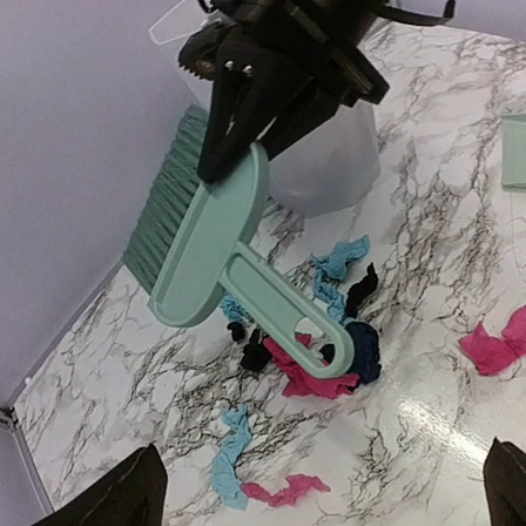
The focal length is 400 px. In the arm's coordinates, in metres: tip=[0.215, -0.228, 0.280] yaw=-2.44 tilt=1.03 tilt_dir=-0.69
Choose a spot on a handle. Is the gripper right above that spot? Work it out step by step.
Handle: at (272, 303)
Where the gripper would land: (415, 485)
Offset right in the image ≈ -0.032 m
Offset up in the image ≈ 0.073 m
Image right, in the arm's axes = (cos(yaw), sin(yaw)) = (cos(-2.44), sin(-2.44)) = (-0.764, -0.645)
Image up, in the arm's axes = (-sin(yaw), cos(yaw)) = (0.645, -0.764)
Move = offset right × image right + offset up × image up = -0.032 × (-0.764, -0.645) + 0.073 × (0.645, -0.764) = (0.072, -0.035) m
Goal = tip + move = (0.215, -0.228) + (0.072, -0.035) = (0.287, -0.263) m
Distance to move = √(0.072² + (-0.035)²) = 0.080 m
Lined up (within 0.02 m)? 0.080 ≥ 0.02, so no
